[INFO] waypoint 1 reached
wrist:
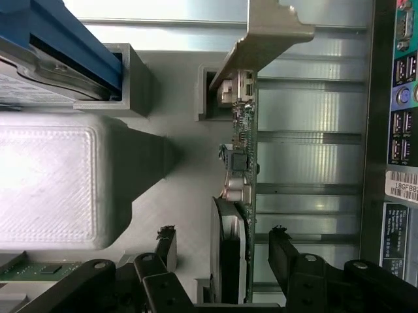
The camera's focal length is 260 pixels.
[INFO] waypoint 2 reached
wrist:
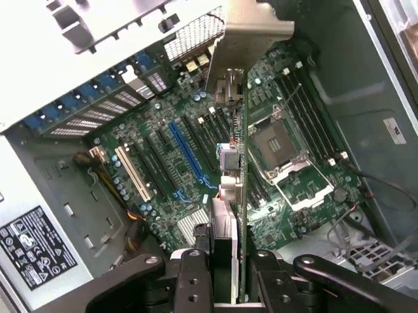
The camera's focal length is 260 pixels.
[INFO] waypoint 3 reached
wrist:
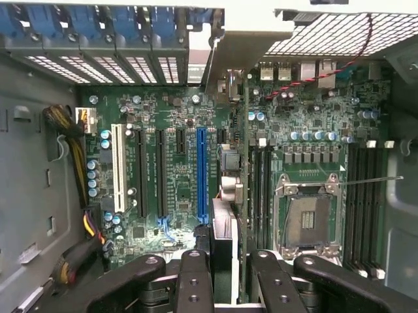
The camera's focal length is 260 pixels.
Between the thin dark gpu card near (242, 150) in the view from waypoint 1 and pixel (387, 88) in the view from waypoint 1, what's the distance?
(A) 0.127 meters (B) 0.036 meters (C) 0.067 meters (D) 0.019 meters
A
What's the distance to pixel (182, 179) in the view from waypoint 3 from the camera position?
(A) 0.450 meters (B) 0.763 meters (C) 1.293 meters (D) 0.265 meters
D
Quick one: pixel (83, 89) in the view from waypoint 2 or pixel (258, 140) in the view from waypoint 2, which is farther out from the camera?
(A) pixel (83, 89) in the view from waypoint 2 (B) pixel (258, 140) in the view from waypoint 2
B
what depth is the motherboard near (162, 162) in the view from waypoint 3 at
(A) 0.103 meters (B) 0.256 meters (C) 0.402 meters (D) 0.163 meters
B
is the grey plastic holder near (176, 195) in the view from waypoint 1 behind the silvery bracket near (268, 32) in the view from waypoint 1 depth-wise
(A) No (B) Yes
B
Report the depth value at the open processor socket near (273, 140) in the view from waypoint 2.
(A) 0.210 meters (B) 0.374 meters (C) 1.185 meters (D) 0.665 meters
B
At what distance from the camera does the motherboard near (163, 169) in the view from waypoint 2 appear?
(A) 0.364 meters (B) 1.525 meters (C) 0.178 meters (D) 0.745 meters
A
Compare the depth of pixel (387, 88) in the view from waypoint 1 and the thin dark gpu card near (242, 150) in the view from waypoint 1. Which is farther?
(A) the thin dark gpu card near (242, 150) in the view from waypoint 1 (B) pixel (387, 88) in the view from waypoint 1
B
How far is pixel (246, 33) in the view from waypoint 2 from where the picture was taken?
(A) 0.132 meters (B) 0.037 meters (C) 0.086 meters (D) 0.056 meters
C
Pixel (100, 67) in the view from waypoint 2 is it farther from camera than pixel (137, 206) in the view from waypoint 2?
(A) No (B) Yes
A
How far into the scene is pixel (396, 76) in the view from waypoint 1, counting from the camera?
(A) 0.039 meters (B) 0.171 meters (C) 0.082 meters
B
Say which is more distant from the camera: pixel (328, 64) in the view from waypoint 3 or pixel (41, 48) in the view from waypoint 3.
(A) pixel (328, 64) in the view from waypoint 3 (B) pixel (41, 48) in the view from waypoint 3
A
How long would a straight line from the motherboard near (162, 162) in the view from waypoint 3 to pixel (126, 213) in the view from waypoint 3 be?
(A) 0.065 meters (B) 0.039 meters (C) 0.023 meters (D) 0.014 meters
A
